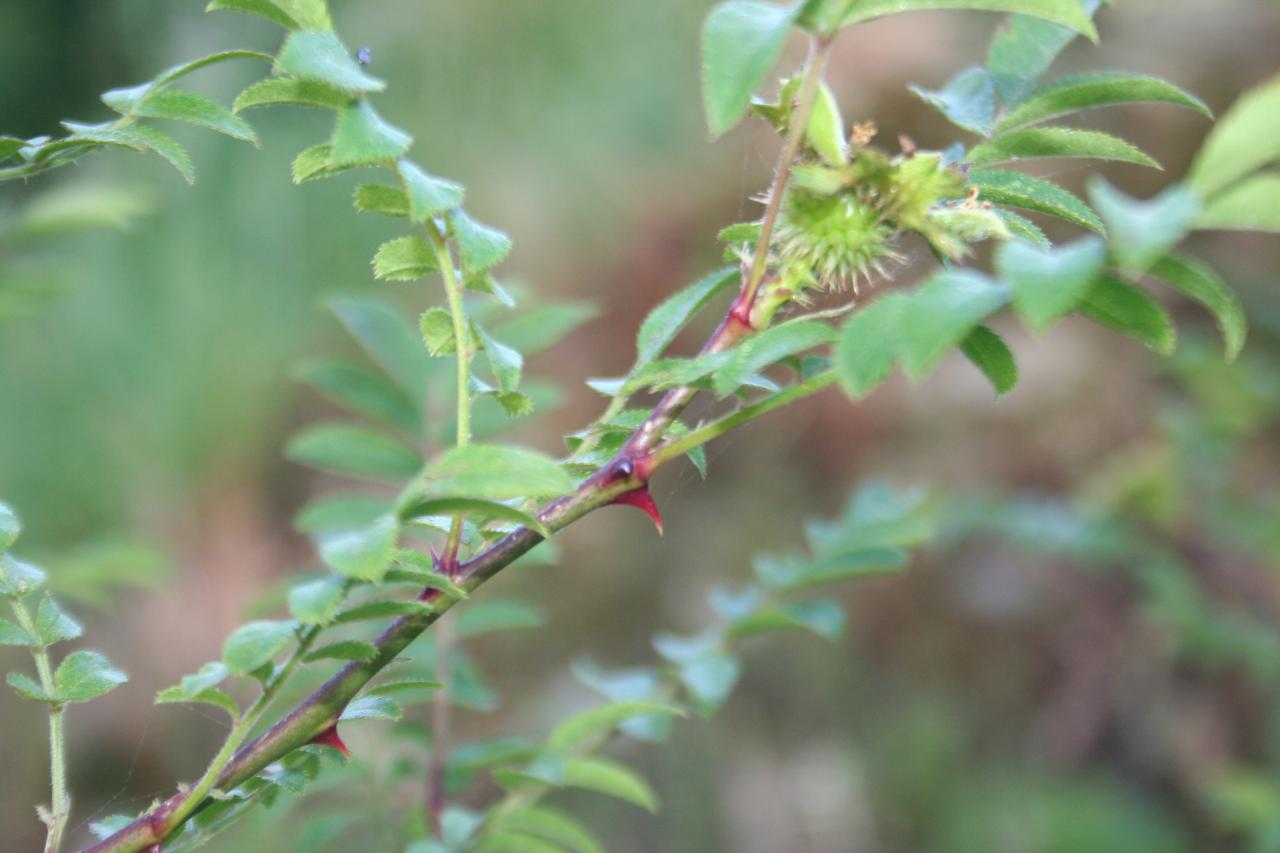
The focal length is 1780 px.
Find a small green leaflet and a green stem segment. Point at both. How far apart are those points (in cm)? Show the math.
Small green leaflet: pixel (1096, 97), depth: about 19.0 cm
Green stem segment: pixel (786, 162), depth: about 17.6 cm
Gap in the image plane: about 3.5 cm
Depth gap = 19.0 - 17.6 = 1.4 cm
Total distance = sqrt(gap in the image plane^2 + depth gap^2) = sqrt(3.5^2 + 1.4^2) = 3.8 cm
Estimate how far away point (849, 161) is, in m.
0.185
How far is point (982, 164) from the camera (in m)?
0.198
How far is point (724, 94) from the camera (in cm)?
16.1
